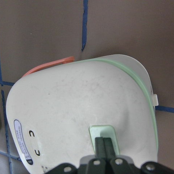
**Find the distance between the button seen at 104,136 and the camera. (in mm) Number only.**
160

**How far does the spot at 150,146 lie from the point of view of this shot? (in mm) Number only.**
167

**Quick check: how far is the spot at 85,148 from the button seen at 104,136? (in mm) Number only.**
29

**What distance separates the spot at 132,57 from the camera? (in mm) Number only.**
322

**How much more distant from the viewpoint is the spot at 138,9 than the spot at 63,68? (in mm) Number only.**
114

